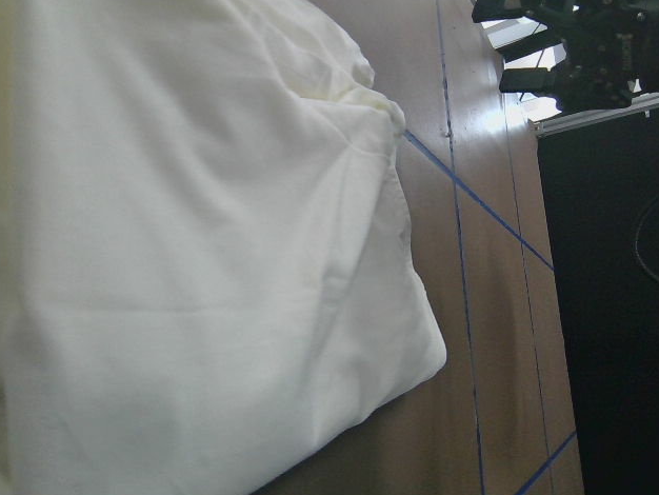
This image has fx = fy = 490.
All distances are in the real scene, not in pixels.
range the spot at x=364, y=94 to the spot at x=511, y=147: 76.1 centimeters
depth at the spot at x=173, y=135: 19.8 centimeters
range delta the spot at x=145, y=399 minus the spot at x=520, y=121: -103.1 centimeters
